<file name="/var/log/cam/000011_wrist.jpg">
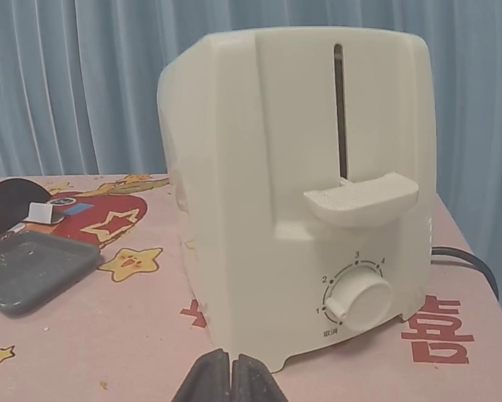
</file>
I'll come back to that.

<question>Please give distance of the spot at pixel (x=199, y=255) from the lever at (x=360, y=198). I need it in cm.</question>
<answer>Approximately 8.5 cm</answer>
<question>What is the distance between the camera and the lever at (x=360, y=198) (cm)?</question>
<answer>Approximately 12.2 cm</answer>
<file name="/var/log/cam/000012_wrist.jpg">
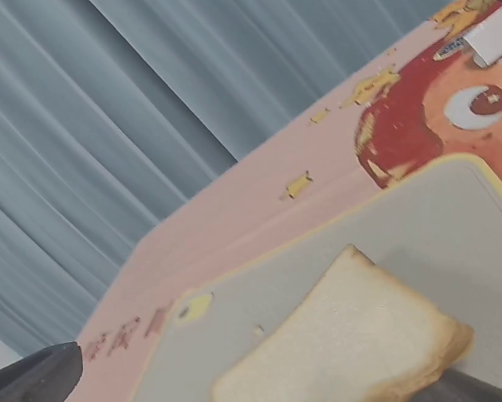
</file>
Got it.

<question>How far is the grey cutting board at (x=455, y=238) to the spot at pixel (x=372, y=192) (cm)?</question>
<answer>Approximately 8.1 cm</answer>
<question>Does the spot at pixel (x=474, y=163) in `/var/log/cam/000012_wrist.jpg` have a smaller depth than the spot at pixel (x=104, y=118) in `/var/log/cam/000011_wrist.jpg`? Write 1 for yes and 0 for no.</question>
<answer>1</answer>
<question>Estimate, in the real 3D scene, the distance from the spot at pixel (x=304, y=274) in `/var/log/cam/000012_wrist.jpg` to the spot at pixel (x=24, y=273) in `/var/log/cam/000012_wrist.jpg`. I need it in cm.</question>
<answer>Approximately 211.6 cm</answer>
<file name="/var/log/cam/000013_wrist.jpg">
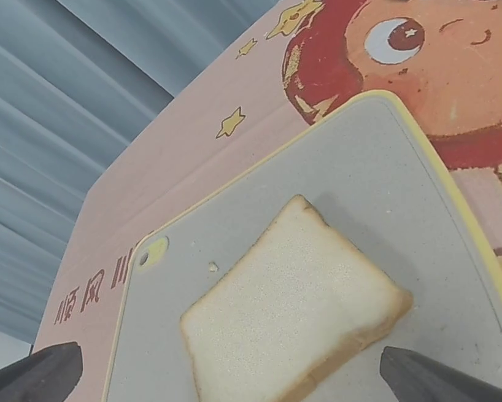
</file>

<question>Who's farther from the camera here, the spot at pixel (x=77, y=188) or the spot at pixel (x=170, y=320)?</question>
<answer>The spot at pixel (x=77, y=188)</answer>
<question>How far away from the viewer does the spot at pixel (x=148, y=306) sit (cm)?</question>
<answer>Approximately 22.9 cm</answer>
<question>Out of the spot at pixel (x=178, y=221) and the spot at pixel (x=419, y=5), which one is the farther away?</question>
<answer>The spot at pixel (x=178, y=221)</answer>
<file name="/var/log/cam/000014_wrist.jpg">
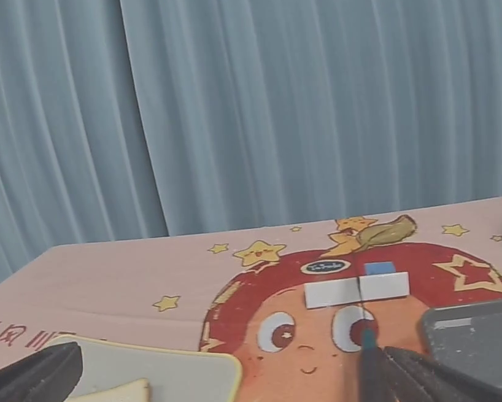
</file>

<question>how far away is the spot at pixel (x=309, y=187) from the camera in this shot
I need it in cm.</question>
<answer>Approximately 108.2 cm</answer>
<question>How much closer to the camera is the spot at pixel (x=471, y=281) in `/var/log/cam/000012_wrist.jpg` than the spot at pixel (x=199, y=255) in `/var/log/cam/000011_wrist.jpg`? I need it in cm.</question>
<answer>5.7 cm</answer>
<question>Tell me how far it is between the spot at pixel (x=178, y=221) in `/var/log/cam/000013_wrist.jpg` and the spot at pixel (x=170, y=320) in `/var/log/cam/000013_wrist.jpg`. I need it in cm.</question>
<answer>Approximately 9.2 cm</answer>
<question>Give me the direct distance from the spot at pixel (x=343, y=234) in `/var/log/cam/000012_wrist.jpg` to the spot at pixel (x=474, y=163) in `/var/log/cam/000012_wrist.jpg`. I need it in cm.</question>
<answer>Approximately 8.2 cm</answer>
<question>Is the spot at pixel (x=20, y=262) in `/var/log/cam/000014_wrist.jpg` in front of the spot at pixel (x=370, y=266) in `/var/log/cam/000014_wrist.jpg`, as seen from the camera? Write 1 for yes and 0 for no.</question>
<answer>0</answer>
